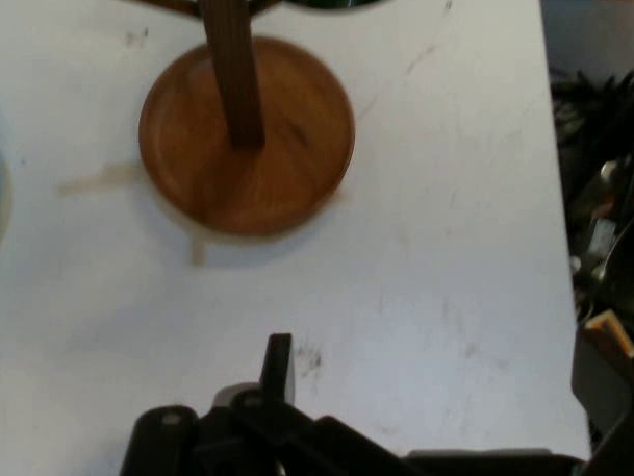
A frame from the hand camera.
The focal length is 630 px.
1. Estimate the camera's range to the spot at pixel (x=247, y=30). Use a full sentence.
Measured from the camera, the spot at pixel (x=247, y=30) is 12 in away.
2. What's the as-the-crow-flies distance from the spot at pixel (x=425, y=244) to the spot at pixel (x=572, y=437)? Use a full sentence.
As the crow flies, the spot at pixel (x=425, y=244) to the spot at pixel (x=572, y=437) is 6 in.
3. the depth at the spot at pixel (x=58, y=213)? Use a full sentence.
The z-distance from the camera to the spot at pixel (x=58, y=213) is 17 in.
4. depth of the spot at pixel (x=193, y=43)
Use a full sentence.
Relative to the camera, the spot at pixel (x=193, y=43) sits at a depth of 18 in.
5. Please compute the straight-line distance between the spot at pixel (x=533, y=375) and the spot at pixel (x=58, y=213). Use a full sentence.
From the spot at pixel (x=533, y=375) to the spot at pixel (x=58, y=213) it is 13 in.
